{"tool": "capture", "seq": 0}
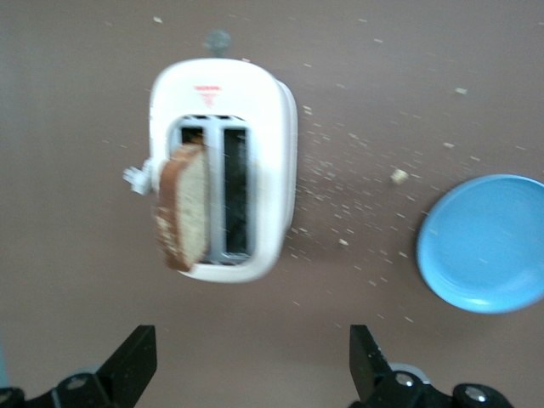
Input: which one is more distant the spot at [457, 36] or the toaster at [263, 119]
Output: the spot at [457, 36]
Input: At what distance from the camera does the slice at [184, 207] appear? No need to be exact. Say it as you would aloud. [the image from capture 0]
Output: two hundred seventy-one millimetres
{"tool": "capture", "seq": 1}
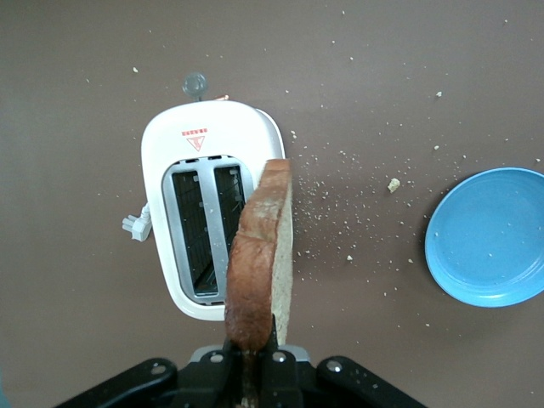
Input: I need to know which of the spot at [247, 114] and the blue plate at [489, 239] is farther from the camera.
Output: the blue plate at [489, 239]
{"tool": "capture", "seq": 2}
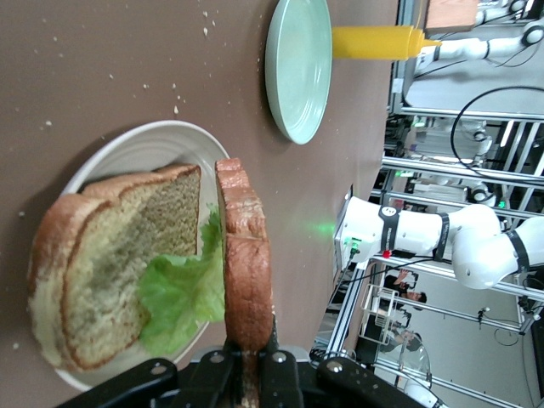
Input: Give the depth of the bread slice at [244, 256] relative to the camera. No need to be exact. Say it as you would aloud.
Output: one hundred twenty-five millimetres
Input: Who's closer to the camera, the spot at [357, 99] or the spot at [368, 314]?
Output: the spot at [357, 99]
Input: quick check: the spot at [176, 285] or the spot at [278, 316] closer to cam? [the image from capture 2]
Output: the spot at [176, 285]
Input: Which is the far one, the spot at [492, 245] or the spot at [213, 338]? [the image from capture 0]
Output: the spot at [213, 338]
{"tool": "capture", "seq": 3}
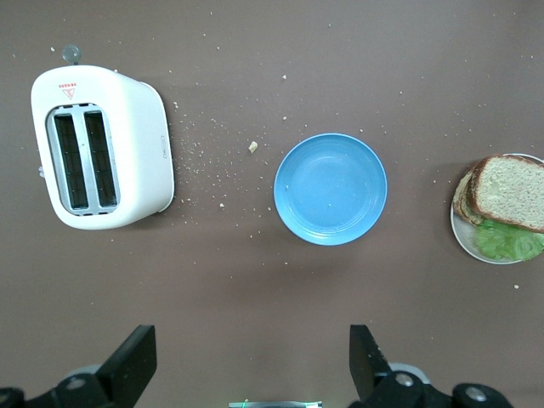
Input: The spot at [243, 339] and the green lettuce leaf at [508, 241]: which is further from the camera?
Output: the spot at [243, 339]
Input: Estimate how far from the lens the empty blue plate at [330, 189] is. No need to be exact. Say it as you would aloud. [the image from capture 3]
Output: five hundred ninety-five millimetres
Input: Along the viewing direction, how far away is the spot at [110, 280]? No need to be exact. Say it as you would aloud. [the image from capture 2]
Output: one hundred ninety millimetres
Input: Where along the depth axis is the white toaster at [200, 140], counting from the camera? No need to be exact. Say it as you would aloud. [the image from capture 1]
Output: three hundred one millimetres
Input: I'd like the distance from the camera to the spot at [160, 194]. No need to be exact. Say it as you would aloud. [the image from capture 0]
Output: two hundred fifty-three millimetres
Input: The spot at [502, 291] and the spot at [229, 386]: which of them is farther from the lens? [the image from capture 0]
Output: the spot at [229, 386]
